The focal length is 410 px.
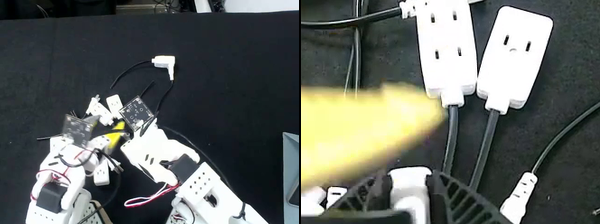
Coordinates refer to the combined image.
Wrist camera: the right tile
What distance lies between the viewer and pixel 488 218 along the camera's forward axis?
0.110 m

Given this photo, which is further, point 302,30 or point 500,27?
point 302,30

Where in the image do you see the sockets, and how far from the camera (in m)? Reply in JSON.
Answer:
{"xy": [446, 45], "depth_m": 0.214}

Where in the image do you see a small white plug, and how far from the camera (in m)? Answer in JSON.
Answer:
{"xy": [413, 221], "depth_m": 0.120}

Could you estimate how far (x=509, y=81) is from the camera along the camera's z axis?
0.688 ft

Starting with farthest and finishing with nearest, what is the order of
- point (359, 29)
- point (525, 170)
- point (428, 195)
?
point (359, 29)
point (525, 170)
point (428, 195)

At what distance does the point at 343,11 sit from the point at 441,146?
10.2 centimetres

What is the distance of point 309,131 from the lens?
0.067 m

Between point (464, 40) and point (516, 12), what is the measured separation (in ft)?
0.104

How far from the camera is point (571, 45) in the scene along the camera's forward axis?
236mm

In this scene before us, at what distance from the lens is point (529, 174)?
19.9cm

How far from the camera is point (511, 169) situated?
21.0cm

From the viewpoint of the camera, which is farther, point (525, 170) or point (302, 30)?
point (302, 30)

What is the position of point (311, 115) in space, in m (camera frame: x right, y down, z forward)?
(-0.023, 0.001, 0.068)

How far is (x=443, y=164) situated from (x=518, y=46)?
7.2 cm

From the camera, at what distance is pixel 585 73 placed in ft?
0.753

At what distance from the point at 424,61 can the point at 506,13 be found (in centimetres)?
5.1

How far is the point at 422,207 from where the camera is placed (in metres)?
0.125

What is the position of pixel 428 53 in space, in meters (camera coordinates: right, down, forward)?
(-0.012, -0.030, 0.214)
